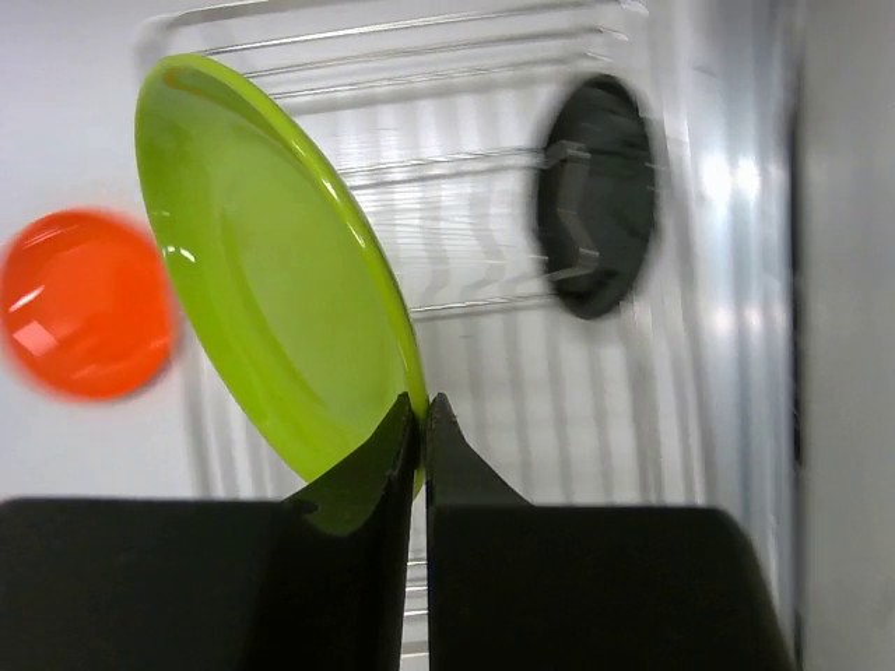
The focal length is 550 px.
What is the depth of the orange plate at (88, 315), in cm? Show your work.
Physical span ≈ 14.9 cm
Edge pixels: (87, 210), (87, 397)
Apparent span = 397 - 210 = 187 px
Distance from the camera = focal length · physical span / apparent span = 550 · 14.9 / 187 = 43.8 cm
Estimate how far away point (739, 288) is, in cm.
44.1
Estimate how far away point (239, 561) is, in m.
0.03
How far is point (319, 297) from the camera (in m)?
0.19
